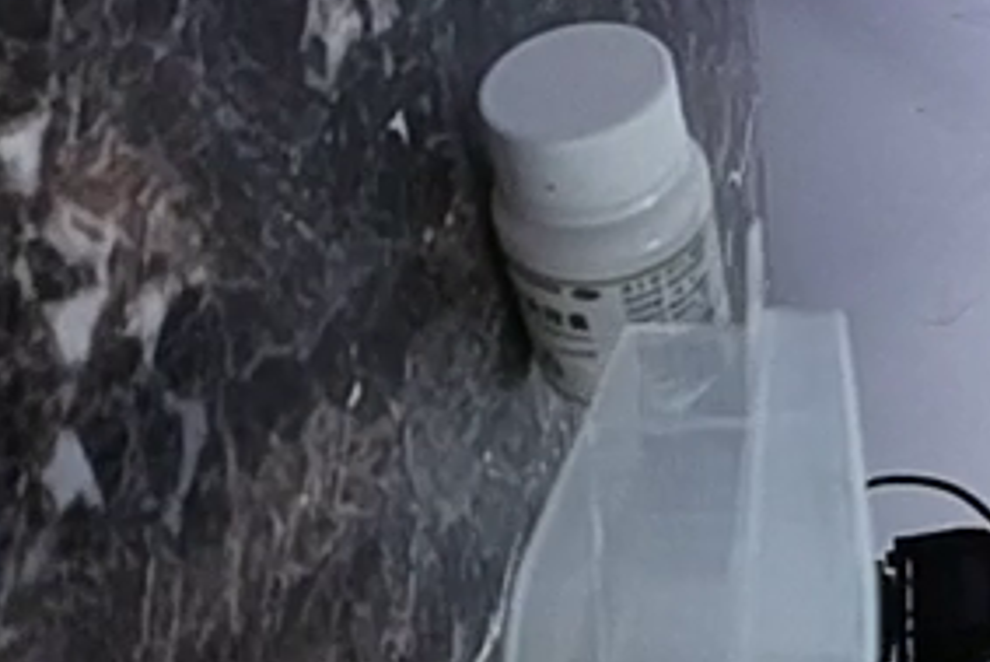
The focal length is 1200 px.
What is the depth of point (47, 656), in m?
0.073
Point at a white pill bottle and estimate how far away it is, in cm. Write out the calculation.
Location: (603, 204)
Edges: (502, 235), (709, 171)
Span in the image = √((709 − 502)² + (235 − 171)²) = 217 px
Actual span ≈ 3.2 cm
Depth = focal length × actual span / span in the image = 1200 × 3.2 / 217 = 17.7 cm
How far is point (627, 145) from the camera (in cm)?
16.2
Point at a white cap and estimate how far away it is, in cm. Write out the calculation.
Location: (578, 103)
Edges: (491, 140), (679, 102)
Span in the image = √((679 − 491)² + (140 − 102)²) = 192 px
Actual span ≈ 2.7 cm
Depth = focal length × actual span / span in the image = 1200 × 2.7 / 192 = 16.9 cm
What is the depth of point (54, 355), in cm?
7.7
